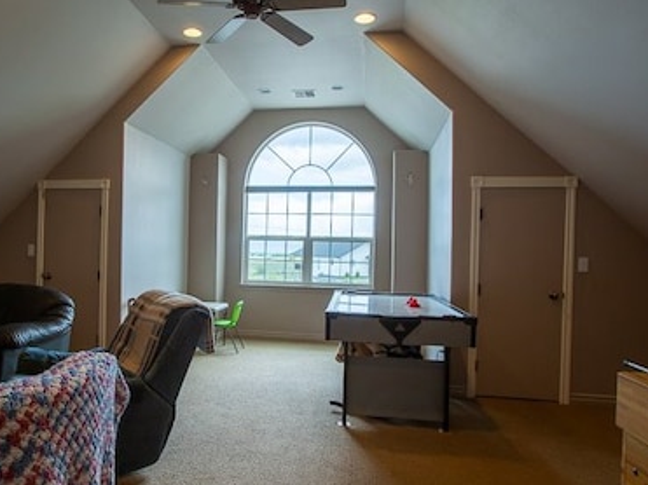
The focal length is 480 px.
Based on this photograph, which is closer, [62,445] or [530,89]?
[62,445]

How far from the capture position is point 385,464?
2.82 m

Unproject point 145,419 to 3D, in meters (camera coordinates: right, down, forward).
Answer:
(-0.92, 0.91, 2.35)

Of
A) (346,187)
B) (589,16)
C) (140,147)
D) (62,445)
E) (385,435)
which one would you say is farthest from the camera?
(346,187)

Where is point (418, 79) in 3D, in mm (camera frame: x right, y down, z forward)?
(781, -1421, 4467)

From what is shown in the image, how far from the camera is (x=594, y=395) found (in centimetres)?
431

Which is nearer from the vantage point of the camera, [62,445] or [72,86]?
[62,445]

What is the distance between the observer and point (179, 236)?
609cm

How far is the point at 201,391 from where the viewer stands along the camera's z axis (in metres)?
3.99

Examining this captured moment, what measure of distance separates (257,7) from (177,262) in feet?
12.0

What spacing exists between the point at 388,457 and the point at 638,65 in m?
2.48

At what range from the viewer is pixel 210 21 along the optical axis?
4.07 m

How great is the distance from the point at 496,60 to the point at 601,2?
1.11 m

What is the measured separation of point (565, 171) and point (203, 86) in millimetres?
3542

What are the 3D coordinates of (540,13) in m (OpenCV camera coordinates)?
(1.17, -1.27, 2.95)

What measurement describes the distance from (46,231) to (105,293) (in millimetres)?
972

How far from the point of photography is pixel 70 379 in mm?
1246

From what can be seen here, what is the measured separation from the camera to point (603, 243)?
14.3 ft

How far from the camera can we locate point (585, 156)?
3.93 metres

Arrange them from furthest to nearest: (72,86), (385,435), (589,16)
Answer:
1. (72,86)
2. (385,435)
3. (589,16)

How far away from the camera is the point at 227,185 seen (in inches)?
267

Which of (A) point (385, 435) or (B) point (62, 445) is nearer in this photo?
(B) point (62, 445)

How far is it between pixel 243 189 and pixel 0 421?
594 centimetres
